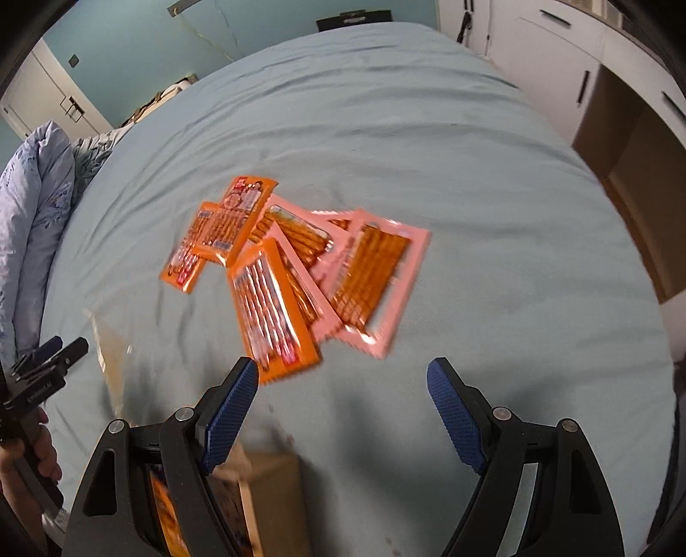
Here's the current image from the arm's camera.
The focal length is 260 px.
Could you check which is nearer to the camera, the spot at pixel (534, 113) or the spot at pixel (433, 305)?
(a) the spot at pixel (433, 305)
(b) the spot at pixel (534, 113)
(a)
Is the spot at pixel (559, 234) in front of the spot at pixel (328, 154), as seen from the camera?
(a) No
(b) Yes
(b)
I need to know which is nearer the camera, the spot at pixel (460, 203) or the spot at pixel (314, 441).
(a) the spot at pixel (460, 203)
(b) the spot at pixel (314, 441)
(b)
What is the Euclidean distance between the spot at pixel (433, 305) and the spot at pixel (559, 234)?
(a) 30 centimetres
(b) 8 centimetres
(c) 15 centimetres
(c)
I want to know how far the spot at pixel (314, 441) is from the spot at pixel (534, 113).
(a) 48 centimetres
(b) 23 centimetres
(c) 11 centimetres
(a)
